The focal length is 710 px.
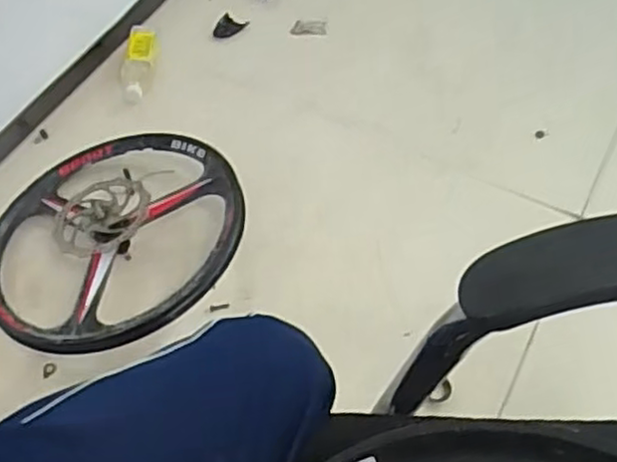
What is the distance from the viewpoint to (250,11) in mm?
1507

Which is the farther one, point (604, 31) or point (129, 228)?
point (604, 31)

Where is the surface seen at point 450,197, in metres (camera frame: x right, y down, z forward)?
(0.247, -0.058, 1.243)

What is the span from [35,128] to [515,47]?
917 millimetres

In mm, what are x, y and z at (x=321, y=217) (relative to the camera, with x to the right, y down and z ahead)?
(23, -24, 1241)

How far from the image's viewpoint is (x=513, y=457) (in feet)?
1.372

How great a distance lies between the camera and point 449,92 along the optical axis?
1297 mm

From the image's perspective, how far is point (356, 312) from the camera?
1298 mm

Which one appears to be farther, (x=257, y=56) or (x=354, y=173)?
(x=257, y=56)

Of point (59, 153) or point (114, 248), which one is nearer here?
point (114, 248)

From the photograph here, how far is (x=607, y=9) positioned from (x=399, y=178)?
21.56 inches

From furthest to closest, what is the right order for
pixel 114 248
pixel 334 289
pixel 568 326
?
pixel 334 289 > pixel 568 326 > pixel 114 248

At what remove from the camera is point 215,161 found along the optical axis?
3.713 ft

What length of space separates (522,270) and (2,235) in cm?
94.3

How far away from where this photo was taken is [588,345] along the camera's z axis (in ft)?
3.785

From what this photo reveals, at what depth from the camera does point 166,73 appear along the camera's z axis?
1388mm

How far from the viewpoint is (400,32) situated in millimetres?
1364

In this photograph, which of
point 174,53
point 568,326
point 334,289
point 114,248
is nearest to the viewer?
point 114,248

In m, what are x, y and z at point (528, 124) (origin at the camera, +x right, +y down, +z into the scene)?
(0.395, -0.190, 1.282)

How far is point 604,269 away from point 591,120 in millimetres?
1009

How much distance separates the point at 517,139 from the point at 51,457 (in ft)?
3.412

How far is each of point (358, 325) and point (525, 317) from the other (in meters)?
0.940

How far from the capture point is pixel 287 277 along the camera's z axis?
1261 millimetres
